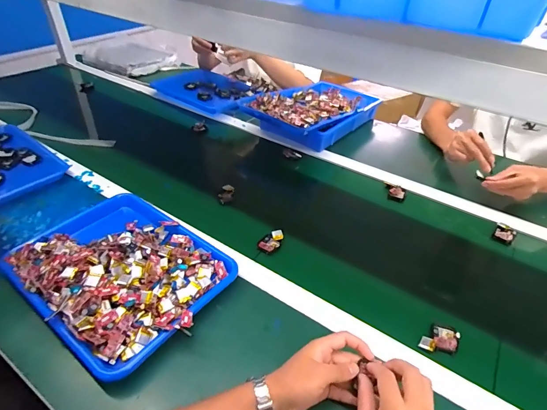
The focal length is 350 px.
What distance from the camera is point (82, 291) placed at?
0.505m

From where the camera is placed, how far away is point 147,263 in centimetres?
57.6

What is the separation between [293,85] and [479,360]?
930mm

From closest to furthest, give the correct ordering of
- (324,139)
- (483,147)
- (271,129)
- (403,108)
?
(483,147), (324,139), (271,129), (403,108)

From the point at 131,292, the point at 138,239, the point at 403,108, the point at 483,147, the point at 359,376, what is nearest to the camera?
the point at 359,376

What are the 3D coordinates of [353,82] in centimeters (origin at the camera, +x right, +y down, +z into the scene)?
(58.0, -88.4, 250.7)

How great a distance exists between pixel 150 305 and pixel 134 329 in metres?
0.041

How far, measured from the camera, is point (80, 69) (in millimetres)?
1338

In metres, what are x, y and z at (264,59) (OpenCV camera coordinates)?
(-0.028, -0.447, 1.076)

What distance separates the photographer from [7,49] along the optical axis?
1730mm

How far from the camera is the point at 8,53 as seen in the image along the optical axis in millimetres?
1762

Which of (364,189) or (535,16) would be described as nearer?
(535,16)

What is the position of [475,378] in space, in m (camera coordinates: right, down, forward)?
(0.279, 0.241, 0.475)

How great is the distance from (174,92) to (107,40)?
0.963 metres

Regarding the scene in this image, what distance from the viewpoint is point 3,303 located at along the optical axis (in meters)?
0.563

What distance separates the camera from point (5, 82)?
139.9 centimetres

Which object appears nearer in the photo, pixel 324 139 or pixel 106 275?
pixel 106 275

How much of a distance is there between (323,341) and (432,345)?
0.594ft

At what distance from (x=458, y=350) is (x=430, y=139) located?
62.7cm

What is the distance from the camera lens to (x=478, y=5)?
26.3 cm

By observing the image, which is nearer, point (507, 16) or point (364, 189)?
point (507, 16)

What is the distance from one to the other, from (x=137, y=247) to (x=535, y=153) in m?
1.019

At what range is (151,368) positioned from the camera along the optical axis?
1.590 ft
